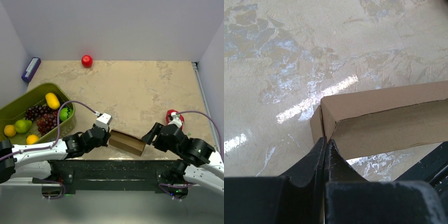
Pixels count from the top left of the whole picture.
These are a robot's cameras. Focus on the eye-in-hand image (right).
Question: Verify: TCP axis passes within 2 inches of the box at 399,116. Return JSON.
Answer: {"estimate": false}

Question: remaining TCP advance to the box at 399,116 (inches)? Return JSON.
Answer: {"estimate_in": 1.5}

